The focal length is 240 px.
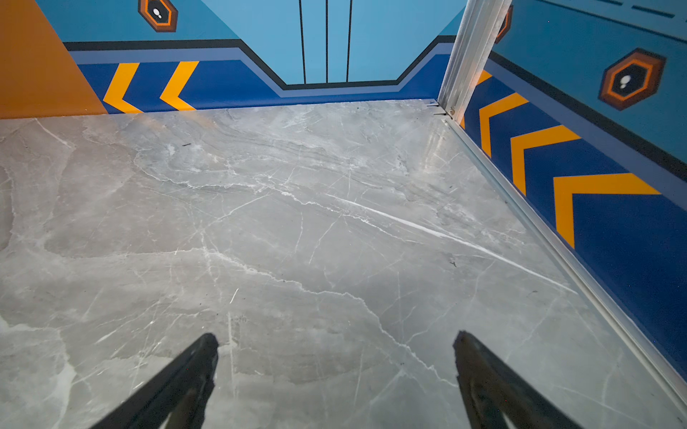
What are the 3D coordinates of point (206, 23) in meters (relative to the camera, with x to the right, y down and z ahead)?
(-0.178, -0.239, 0.334)

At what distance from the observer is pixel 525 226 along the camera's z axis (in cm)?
24.3

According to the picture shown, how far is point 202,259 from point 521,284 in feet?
0.891

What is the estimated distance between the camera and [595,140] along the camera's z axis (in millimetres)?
251

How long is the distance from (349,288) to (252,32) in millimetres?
363

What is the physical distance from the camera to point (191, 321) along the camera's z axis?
176 millimetres

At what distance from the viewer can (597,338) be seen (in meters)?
0.176

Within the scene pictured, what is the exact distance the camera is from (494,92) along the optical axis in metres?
0.373

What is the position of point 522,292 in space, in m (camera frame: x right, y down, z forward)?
(0.153, 0.065, 0.197)

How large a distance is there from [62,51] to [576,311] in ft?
2.113

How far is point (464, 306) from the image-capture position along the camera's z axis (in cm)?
18.7

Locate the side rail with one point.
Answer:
[557, 252]

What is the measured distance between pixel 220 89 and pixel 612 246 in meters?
0.539

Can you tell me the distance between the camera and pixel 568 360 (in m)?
0.166

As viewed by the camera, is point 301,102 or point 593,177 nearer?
point 593,177

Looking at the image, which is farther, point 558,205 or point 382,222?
point 558,205

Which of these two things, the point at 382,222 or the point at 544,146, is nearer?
the point at 382,222

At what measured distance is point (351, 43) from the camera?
37.9 cm
